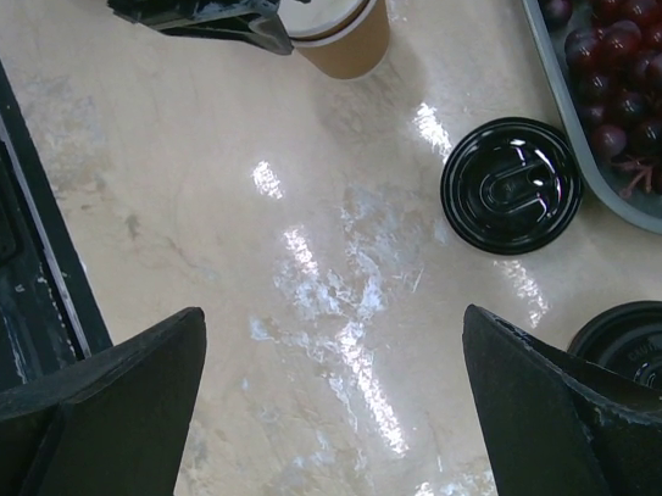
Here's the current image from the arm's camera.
What's the distance to the grey fruit tray at (x=627, y=205) from the camera position? Tell me briefly.
Looks like 267 mm.
I want to know how far the grey fruit tray at (x=627, y=205) is from the matching lidless brown cup at (x=346, y=21). Tell me briefly.
That's roughly 196 mm.
Tell me how far into the scene the loose black lid at (x=511, y=185) sits, measured from the camera. Tell me briefly.
Approximately 327 mm.
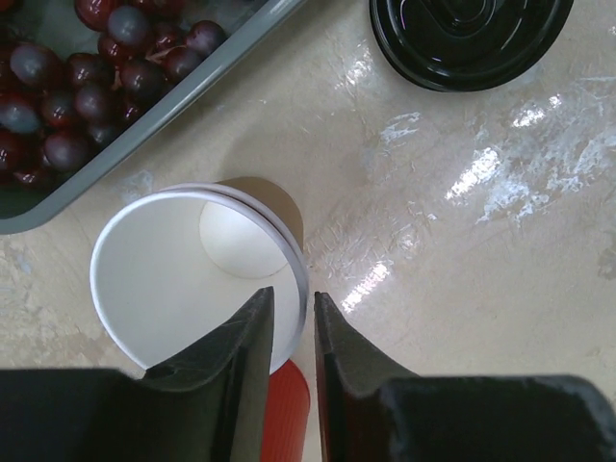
What's the distance to the spot at pixel (x=396, y=232) from the camera position? Tell me briefly.
Looks like 240 mm.
I want to know how far the tray at (x=155, y=115) is from the cup at (x=184, y=290). Tell me briefly.
That's roughly 86 mm.
Tell me how far into the scene the cup at (x=184, y=290) sits, measured from the camera. Tell me briefly.
Approximately 193 mm.
